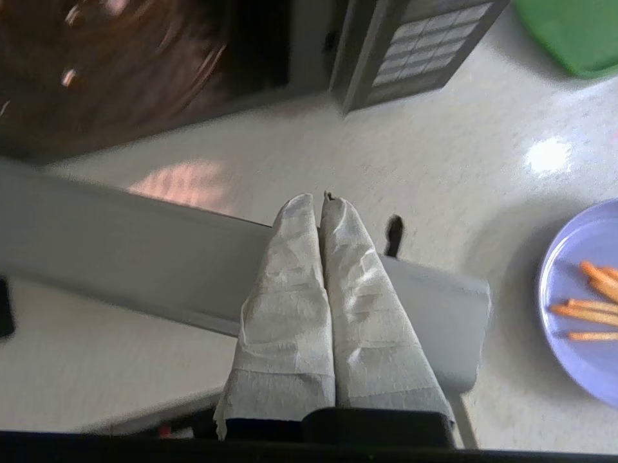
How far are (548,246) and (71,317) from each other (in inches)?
16.93

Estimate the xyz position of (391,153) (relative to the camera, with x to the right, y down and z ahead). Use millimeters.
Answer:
(77, -74, 403)

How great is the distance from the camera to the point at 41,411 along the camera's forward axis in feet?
1.15

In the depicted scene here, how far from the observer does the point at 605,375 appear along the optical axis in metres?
0.40

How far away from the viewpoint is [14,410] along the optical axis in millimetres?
346

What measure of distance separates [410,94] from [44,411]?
1.451 feet

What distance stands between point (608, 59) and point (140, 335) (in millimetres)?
512

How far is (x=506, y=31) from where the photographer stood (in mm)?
421

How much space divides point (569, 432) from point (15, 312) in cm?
52.3

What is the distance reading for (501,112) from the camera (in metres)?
0.41

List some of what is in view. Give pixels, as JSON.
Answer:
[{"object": "button panel", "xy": [415, 44]}]

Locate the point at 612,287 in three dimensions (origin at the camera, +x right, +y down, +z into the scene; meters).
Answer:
(0.274, 0.051, 0.397)

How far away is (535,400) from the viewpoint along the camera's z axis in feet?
1.33

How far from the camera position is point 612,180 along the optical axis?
41.6cm

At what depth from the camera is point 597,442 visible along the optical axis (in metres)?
0.41
